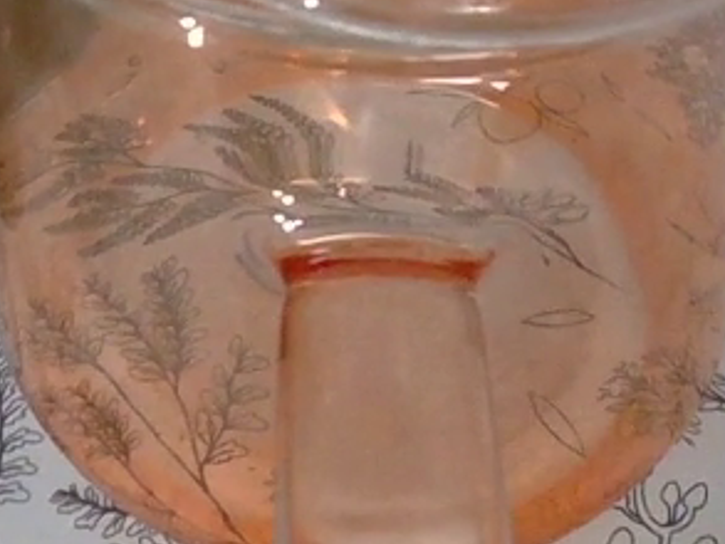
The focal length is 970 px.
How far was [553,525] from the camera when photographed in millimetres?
130

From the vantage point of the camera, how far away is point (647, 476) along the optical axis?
0.450 feet

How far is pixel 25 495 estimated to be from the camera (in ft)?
0.433

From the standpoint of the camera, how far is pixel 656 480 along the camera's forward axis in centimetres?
13.7

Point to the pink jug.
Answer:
[90, 241]

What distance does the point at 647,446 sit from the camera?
138mm

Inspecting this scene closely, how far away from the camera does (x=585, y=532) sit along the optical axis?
0.132 m

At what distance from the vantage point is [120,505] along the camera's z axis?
131 millimetres
